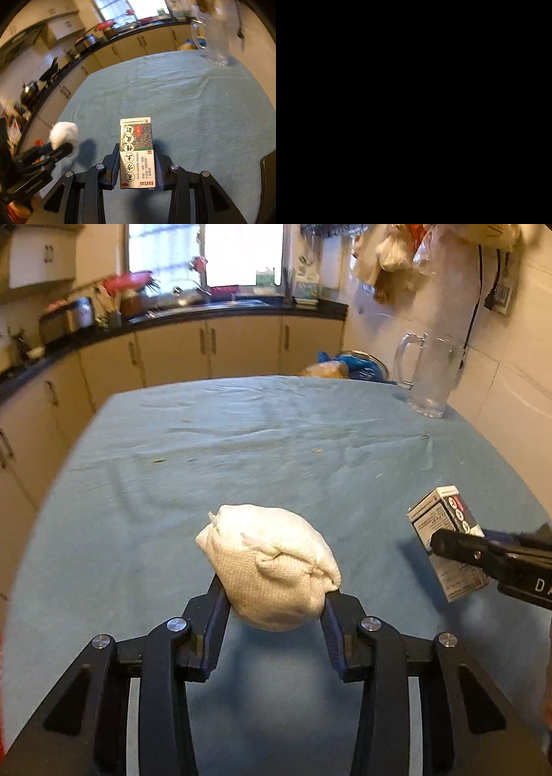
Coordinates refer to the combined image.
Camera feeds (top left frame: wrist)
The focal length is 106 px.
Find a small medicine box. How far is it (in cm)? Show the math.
Position in the image: (136, 151)
Edge pixels: (119, 153), (153, 152)
Apparent size = sqrt((153 - 119)^2 + (153 - 152)^2) = 34 px
Real size: about 3.4 cm
Distance = focal length * real size / apparent size = 106 * 3.4 / 34 = 10.6 cm
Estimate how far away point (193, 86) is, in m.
0.203
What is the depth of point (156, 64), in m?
0.316
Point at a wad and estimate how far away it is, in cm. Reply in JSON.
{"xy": [63, 134], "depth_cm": 13.7}
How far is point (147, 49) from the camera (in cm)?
110.2
